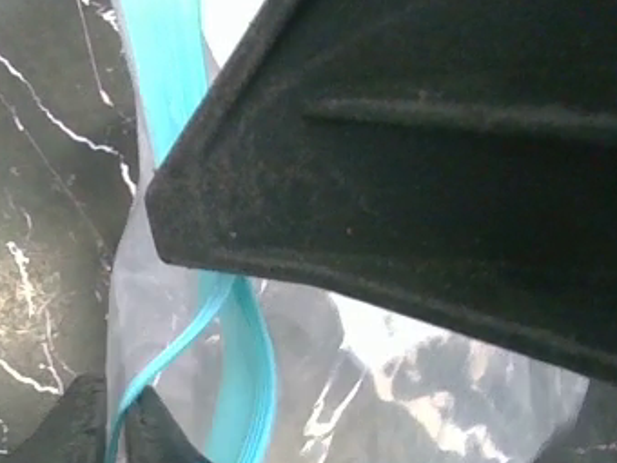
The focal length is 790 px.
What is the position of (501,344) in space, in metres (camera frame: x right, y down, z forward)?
(0.019, 0.012, 0.085)

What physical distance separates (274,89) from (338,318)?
8.32 inches

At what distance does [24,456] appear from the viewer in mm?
97

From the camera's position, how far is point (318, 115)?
9.3 cm

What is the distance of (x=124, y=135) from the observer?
0.287 m

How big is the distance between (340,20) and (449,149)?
0.71 inches

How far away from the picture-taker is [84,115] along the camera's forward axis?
284 mm

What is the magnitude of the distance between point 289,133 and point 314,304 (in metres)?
0.205

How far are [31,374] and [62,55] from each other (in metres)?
0.118

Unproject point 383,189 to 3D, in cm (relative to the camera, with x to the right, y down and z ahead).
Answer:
(0.8, -0.4, 9.3)

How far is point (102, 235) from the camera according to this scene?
0.278 m

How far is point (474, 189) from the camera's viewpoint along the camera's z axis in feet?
0.285

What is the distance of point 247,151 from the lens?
10.2 centimetres

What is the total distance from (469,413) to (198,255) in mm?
224

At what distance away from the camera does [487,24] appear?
0.081m

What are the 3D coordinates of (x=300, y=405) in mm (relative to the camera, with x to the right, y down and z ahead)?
(-4, 64, 290)

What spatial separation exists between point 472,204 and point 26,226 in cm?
21.5

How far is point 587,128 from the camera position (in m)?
0.073
